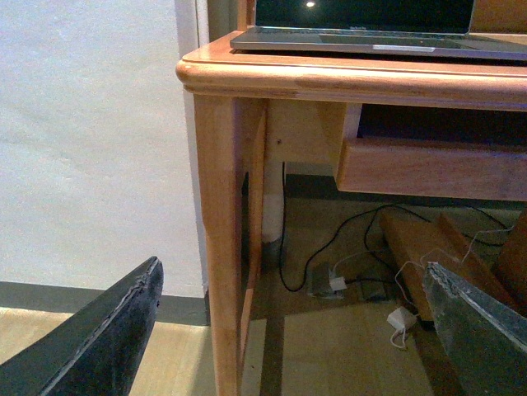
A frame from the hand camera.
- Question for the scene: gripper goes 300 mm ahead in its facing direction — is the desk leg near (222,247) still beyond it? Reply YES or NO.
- NO.
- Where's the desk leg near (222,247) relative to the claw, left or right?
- Left.
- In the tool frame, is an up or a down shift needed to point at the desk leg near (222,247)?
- Down.
